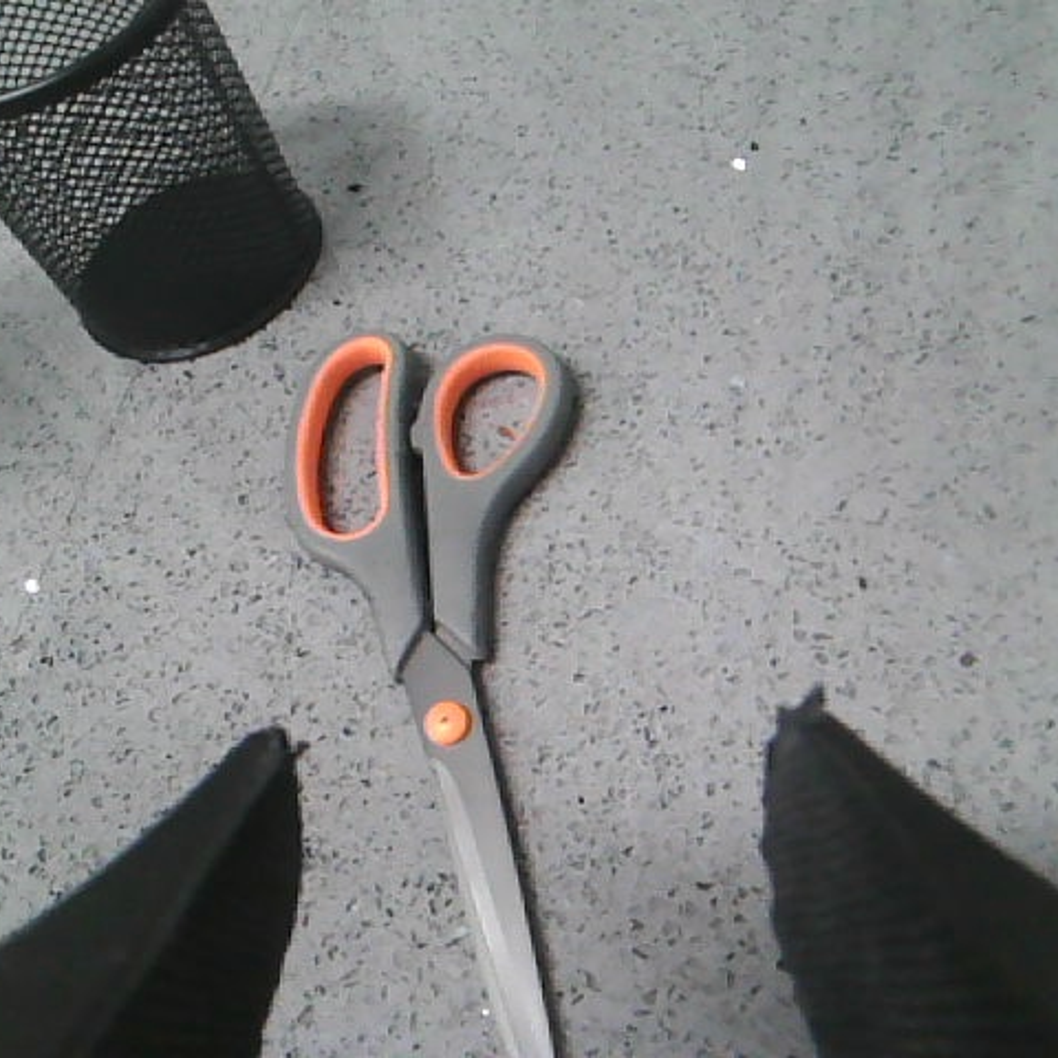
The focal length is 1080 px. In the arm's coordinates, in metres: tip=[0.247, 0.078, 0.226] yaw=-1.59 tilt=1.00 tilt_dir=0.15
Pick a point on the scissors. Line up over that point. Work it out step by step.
Scissors: at (422, 560)
Going straight down, the gripper lands at: (696, 1001)
Gap right in the image ≈ -0.054 m
Gap up in the image ≈ 0.101 m
Image right, in the arm's axes = (cos(yaw), sin(yaw)) = (cos(-1.59), sin(-1.59)) = (-0.019, -1.000)
Image up, in the arm's axes = (-sin(yaw), cos(yaw)) = (1.000, -0.019)
Move = gap right * image right + gap up * image up = -0.054 * (-0.019, -1.000) + 0.101 * (1.000, -0.019) = (0.102, 0.052) m
Goal = tip + move = (0.247, 0.078) + (0.102, 0.052) = (0.349, 0.130) m
Distance to move = sqrt(0.102^2 + 0.052^2) = 0.114 m
Lined up to begin with (within 0.02 m)? 0.114 >= 0.02, so no
